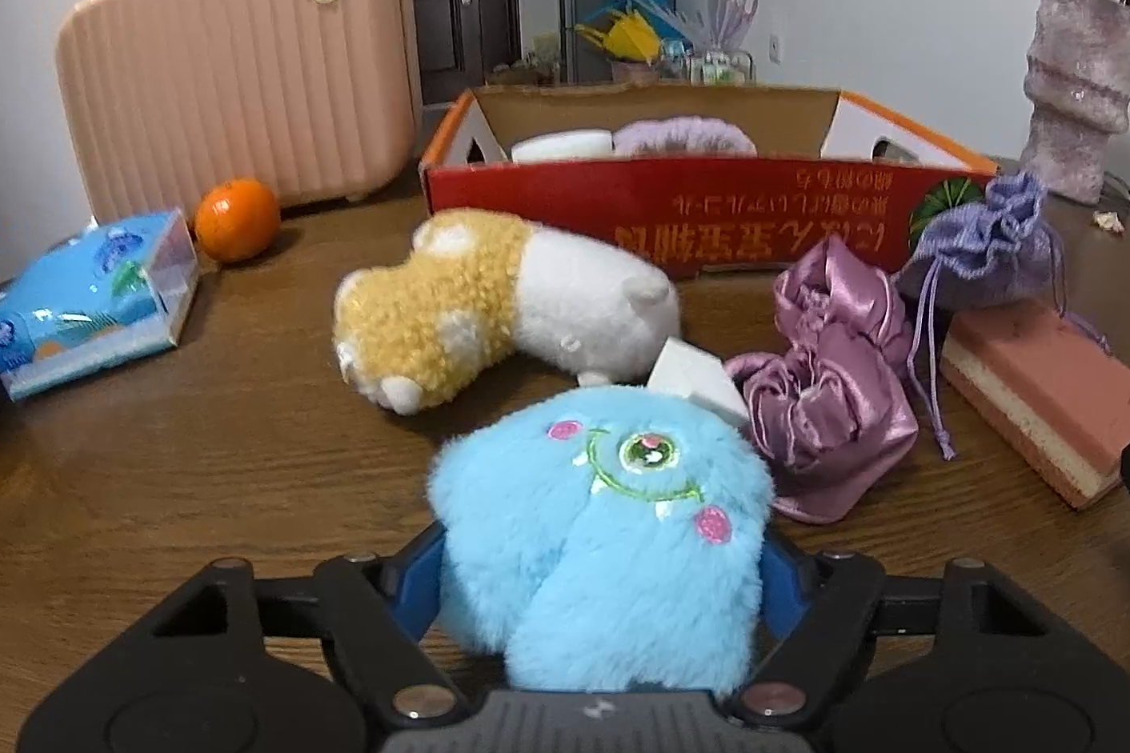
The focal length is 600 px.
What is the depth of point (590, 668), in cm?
10.5
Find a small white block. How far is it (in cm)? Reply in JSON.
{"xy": [694, 378], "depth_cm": 17.7}
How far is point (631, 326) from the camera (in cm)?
21.9
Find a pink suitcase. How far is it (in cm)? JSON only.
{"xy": [238, 62], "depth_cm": 33.0}
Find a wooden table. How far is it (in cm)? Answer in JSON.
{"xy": [206, 470], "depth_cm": 20.4}
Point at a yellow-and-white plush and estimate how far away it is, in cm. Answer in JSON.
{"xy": [486, 310], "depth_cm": 22.3}
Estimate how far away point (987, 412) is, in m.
0.213
